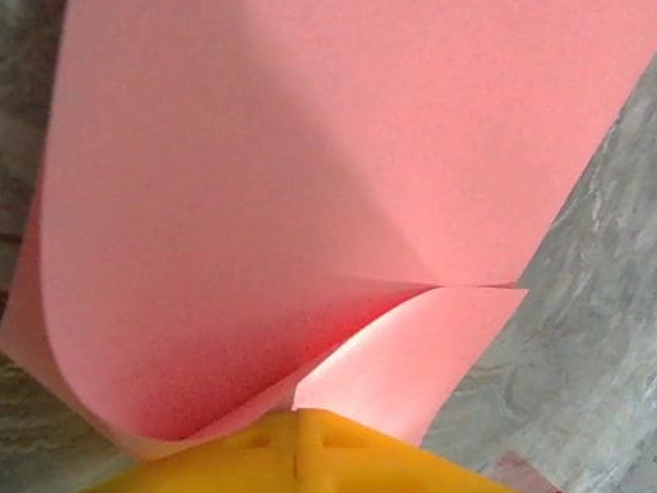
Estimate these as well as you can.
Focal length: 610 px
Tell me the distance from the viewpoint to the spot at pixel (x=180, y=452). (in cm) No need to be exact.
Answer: About 8 cm.
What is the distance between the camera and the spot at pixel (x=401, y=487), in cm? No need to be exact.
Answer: About 7 cm.
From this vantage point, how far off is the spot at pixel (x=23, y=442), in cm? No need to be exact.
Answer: About 6 cm.
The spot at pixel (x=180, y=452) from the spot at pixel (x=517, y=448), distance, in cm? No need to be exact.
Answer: About 17 cm.
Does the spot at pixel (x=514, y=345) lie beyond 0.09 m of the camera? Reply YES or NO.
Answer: YES.
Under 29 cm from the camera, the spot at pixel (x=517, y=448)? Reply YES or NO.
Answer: YES.
